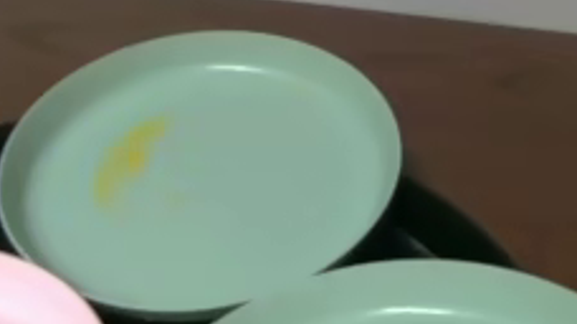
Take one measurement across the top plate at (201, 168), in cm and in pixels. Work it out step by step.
Physical span ≈ 17.7 cm
Edge pixels: (8, 234), (388, 107)
Span in the image = sqrt((388 - 8)^2 + (234 - 107)^2) = 401 px
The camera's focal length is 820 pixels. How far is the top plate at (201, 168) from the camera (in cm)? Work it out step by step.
Distance = focal length * physical span / span in the image = 820 * 17.7 / 401 = 36.2 cm
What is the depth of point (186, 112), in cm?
41.8
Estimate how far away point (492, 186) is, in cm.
43.2
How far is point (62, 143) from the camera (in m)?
0.392
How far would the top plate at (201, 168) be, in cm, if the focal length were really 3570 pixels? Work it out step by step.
Distance = focal length * physical span / span in the image = 3570 * 17.7 / 401 = 157.6 cm
